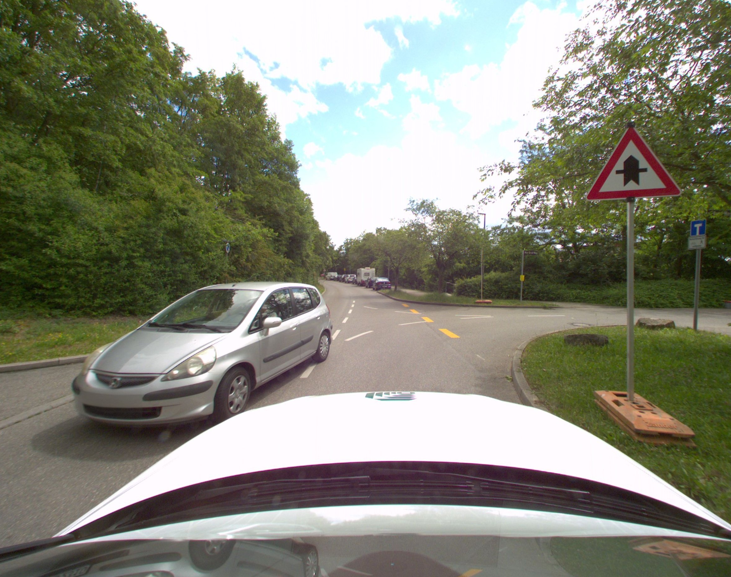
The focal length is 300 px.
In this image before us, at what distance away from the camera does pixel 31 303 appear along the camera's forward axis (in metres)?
7.50

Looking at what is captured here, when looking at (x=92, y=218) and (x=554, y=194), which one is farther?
(x=92, y=218)

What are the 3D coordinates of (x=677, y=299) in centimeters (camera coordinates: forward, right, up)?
(1409, 1548, -54)

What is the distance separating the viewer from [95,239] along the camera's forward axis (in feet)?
25.3

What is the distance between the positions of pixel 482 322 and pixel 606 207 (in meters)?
4.96

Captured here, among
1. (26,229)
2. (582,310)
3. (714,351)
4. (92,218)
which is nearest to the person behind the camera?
(714,351)

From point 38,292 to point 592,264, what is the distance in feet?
73.0

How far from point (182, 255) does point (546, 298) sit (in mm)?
18280

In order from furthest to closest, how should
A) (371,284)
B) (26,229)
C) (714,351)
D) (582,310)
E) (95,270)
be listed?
(371,284), (582,310), (95,270), (26,229), (714,351)

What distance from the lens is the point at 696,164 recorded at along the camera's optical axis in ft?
12.3

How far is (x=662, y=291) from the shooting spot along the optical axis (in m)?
14.5

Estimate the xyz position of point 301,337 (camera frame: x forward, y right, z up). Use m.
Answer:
(4.98, -1.00, -0.77)

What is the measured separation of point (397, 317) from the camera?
489 inches

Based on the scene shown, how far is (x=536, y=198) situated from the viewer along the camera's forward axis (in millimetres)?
5363

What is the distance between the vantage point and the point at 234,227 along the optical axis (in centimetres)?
1212

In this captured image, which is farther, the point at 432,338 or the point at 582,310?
the point at 582,310

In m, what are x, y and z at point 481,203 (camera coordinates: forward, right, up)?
(5.10, 2.01, 1.46)

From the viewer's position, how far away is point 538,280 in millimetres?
18676

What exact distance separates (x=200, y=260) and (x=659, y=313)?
1784 cm

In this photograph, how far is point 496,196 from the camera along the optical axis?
496cm

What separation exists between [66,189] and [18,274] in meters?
2.02

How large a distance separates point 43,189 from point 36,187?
0.95 ft

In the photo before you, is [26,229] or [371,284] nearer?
[26,229]
